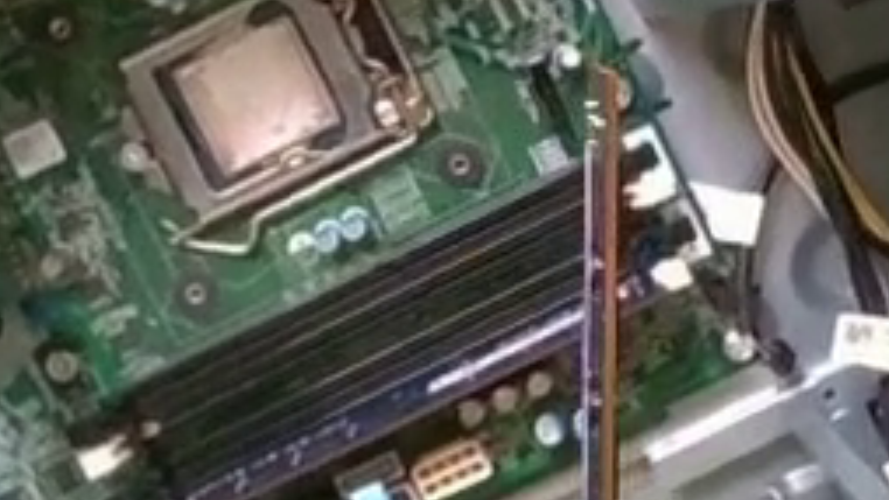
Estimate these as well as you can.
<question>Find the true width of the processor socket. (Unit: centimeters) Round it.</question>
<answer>7 cm.</answer>
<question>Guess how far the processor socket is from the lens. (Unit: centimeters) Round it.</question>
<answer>35 cm.</answer>
